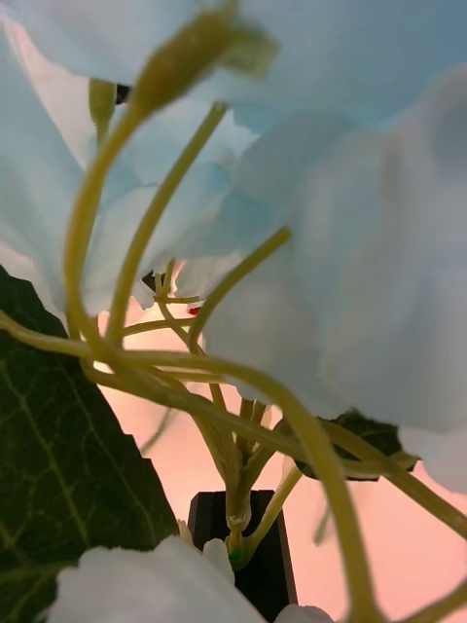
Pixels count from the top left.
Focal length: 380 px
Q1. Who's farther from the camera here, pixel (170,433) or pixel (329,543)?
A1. pixel (170,433)

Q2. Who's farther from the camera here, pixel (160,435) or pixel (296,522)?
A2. pixel (160,435)

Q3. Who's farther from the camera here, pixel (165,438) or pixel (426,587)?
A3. pixel (165,438)

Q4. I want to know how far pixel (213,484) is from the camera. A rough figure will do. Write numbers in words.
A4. forty-five centimetres

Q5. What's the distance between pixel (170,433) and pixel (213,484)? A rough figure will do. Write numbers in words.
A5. eleven centimetres

